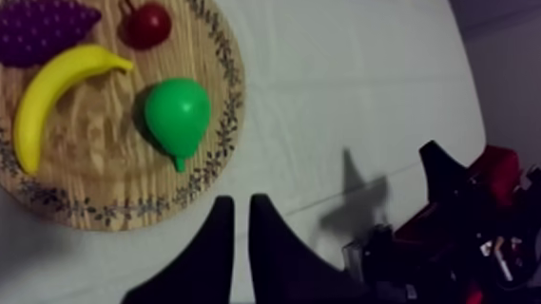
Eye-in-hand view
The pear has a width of 6.6 centimeters.
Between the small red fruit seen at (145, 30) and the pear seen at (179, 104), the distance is 9.0 centimeters.
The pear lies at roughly 35.8 centimeters from the camera.
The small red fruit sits 37.1 centimeters from the camera.
